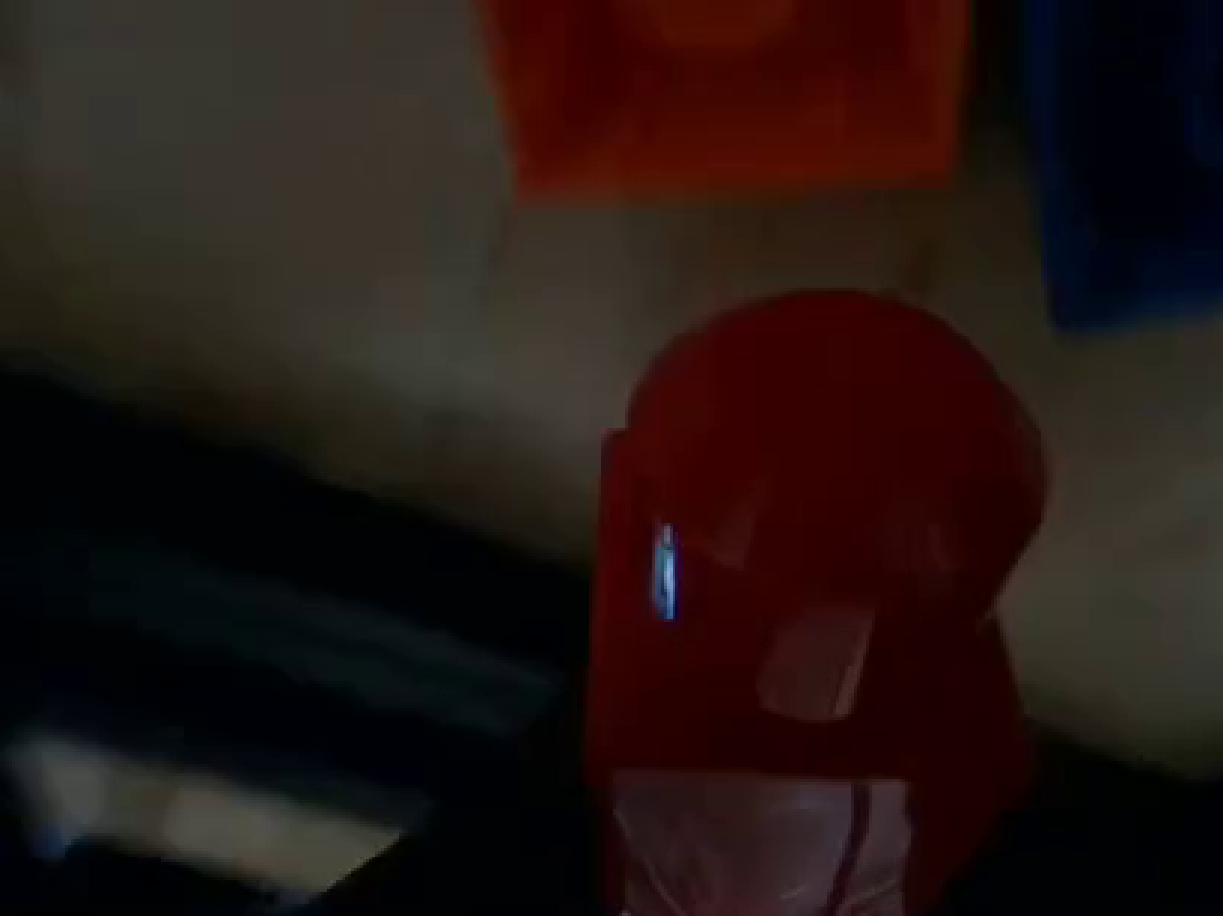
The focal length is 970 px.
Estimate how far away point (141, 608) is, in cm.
13.8
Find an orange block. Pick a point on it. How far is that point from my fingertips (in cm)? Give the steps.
Where the fingertips would meet: at (757, 712), depth ~ 11.0 cm
Orange block: at (671, 93), depth ~ 7.3 cm
Ahead = object depth - fingertip depth = 7.3 - 11.0 = -3.7 cm
Right of the fingertips ~ -1.0 cm
Down from the fingertips ~ -5.3 cm
Distance = sqrt(ahead**2 + right**2 + down**2) = sqrt((-3.7)**2 + (-1.0)**2 + (-5.3)**2) = 6.5 cm
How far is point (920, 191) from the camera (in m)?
0.095
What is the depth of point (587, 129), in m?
0.075
